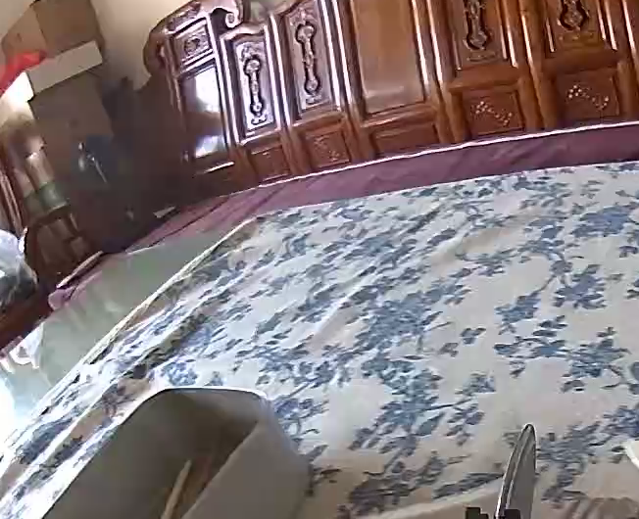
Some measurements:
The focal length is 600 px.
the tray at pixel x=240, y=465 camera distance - 0.278 metres
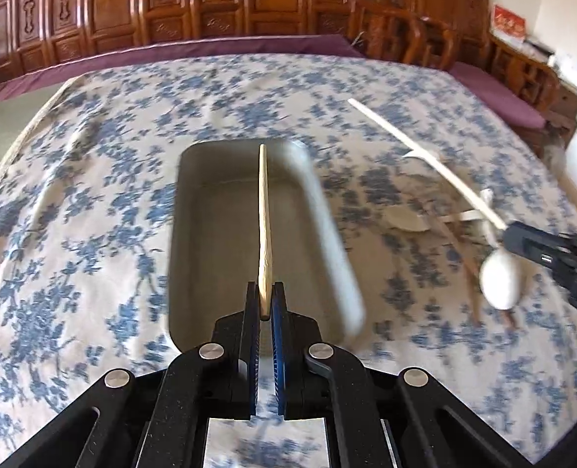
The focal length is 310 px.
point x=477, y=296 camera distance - 0.260 metres
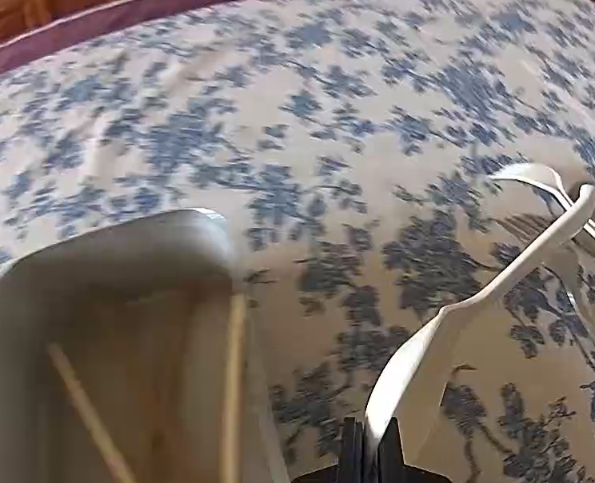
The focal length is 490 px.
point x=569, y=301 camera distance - 0.228 metres
